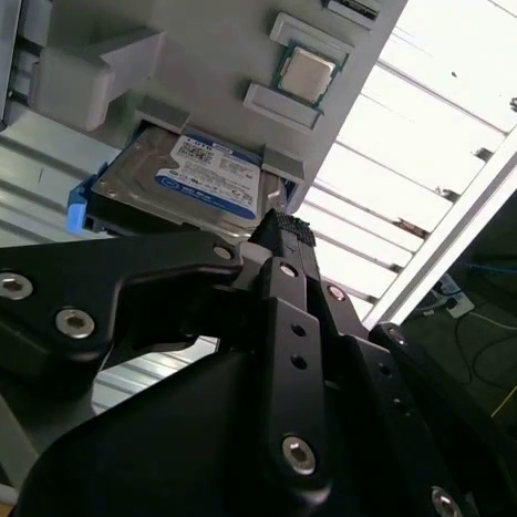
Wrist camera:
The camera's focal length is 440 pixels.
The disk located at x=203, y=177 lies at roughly 26 cm from the camera.
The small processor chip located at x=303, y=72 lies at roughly 30 cm from the camera.
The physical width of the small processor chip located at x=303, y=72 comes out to 3 cm.
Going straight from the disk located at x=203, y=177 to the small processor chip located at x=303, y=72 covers 11 cm.
